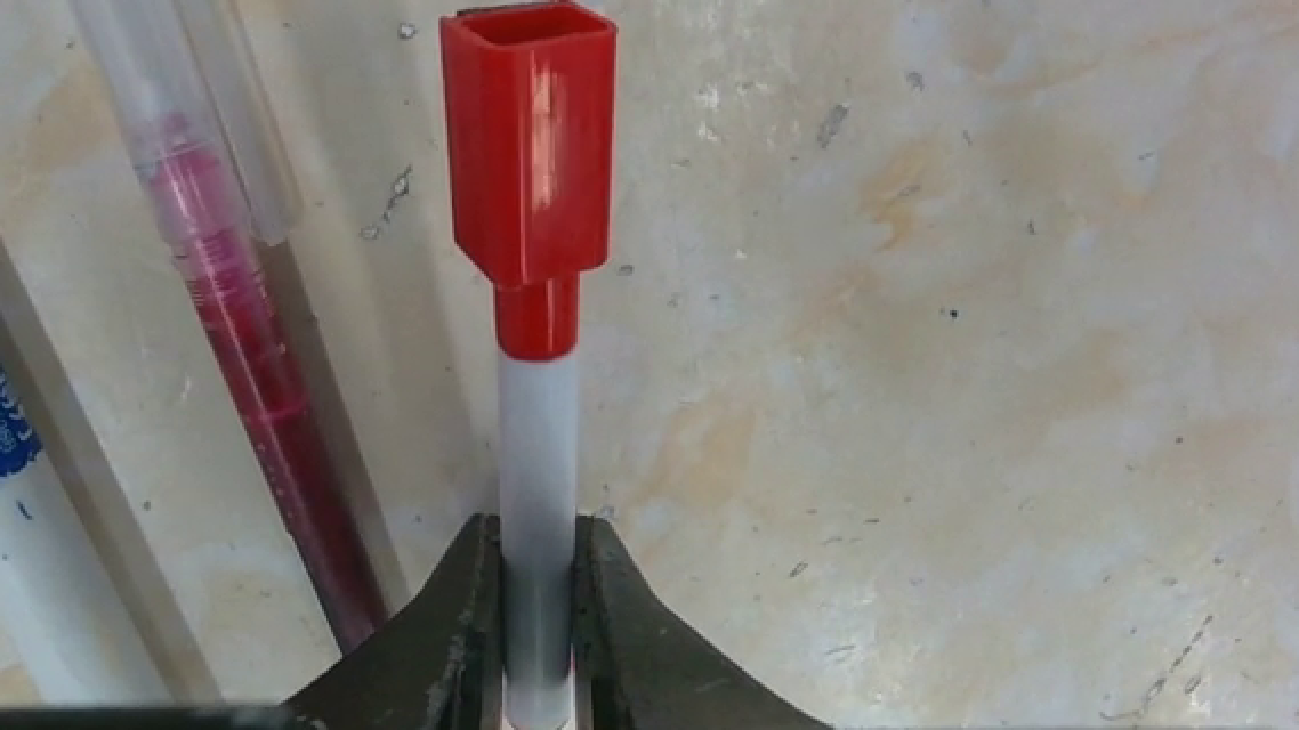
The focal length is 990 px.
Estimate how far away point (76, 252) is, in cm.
12.7
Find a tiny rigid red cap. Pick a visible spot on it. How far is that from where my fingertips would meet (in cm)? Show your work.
Where the fingertips would meet: at (541, 544), depth ≈ 14.9 cm
Tiny rigid red cap: at (528, 51), depth ≈ 8.6 cm
Ahead = object depth - fingertip depth = 8.6 - 14.9 = -6.3 cm
Right of the fingertips ≈ -0.1 cm
Down from the fingertips ≈ -5.1 cm
Distance = sqrt(ahead^2 + right^2 + down^2) = sqrt((-6.3)^2 + (-0.1)^2 + (-5.1)^2) = 8.1 cm
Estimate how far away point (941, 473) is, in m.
0.162
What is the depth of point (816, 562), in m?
0.165
